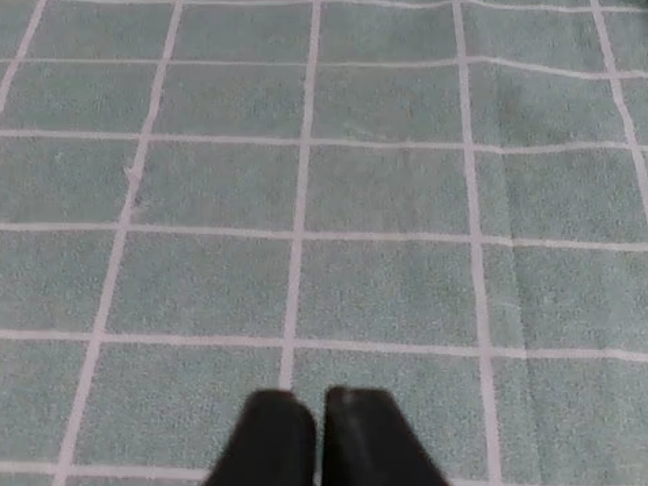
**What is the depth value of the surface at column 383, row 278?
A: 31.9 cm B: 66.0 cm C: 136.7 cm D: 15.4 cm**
A

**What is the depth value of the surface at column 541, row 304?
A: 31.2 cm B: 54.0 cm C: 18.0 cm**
A

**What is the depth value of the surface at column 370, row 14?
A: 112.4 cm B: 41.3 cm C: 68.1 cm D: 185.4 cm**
B

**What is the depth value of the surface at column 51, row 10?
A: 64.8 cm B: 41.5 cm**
B

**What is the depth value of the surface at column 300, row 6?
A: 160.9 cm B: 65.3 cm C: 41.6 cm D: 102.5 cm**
C

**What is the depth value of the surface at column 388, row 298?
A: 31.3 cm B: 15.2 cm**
A

